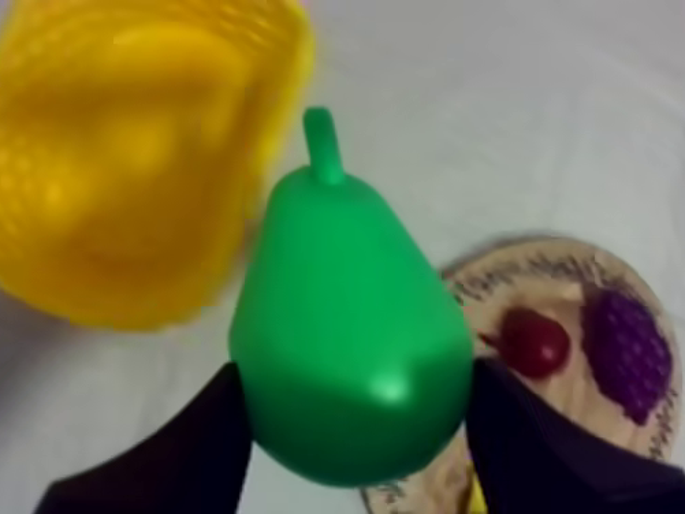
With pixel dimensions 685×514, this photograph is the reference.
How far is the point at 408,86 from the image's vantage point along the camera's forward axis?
414mm

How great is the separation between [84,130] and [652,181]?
509 mm

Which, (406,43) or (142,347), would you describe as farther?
(406,43)

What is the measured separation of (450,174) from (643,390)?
248 mm

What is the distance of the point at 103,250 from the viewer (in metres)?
0.36

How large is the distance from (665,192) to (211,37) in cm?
44.2

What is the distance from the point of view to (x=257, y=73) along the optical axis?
1.248ft

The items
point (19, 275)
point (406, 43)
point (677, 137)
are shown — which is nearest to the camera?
point (19, 275)

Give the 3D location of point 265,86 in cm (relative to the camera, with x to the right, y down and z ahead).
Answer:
(-5.5, -12.2, 36.4)

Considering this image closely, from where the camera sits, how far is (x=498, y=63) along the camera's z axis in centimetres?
42.6

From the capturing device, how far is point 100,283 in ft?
1.02

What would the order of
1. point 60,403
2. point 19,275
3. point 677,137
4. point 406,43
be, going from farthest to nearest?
point 677,137, point 406,43, point 60,403, point 19,275

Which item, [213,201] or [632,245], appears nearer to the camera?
[213,201]

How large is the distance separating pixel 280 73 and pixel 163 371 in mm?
231

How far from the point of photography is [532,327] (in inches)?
15.12

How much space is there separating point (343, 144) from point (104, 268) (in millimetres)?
201

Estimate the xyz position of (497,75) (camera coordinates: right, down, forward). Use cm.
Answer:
(13.3, -15.7, 42.6)

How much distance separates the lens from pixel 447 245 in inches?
16.30

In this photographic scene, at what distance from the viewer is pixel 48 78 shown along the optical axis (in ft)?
1.04

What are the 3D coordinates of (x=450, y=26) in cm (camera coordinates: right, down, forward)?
(9.2, -19.9, 42.0)

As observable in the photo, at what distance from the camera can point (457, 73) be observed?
420 mm

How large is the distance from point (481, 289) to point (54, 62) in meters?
0.36

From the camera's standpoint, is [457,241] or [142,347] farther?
[457,241]
